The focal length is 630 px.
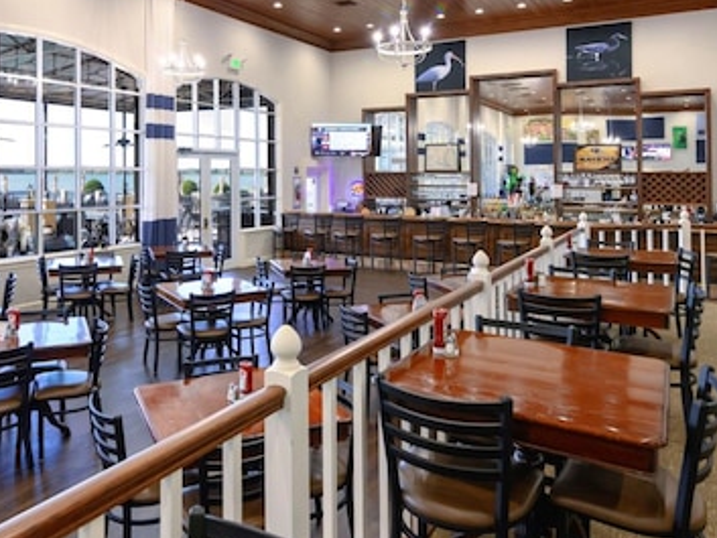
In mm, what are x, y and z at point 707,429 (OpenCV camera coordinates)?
(1119, 508, 2188)

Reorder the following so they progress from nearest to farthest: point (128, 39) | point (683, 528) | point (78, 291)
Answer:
point (683, 528) < point (78, 291) < point (128, 39)

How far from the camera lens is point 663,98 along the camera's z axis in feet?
36.9

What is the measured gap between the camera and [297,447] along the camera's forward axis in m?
1.89

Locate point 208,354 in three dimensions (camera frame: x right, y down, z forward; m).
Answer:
(-1.47, 0.81, 6.13)

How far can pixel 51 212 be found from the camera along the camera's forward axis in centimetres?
860

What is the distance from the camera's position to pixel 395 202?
13073 mm

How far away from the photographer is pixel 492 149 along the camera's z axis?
1412 cm

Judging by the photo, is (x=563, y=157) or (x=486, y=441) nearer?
(x=486, y=441)

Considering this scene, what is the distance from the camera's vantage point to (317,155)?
43.5ft

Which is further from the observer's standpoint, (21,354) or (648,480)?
(21,354)

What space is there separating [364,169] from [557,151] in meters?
4.08

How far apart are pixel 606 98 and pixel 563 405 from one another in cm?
1185

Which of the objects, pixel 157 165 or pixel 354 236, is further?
pixel 354 236

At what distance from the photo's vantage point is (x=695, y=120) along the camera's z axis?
478 inches

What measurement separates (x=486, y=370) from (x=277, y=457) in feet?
3.85

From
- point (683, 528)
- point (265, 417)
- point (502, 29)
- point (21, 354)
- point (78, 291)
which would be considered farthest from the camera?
point (502, 29)

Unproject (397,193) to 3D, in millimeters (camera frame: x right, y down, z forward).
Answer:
(796, -1645, 13649)

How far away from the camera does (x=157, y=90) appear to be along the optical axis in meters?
9.57

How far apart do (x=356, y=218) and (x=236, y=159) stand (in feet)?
8.43

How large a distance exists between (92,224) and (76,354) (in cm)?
580

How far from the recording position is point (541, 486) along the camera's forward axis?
7.97ft

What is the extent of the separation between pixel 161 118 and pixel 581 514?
29.0ft
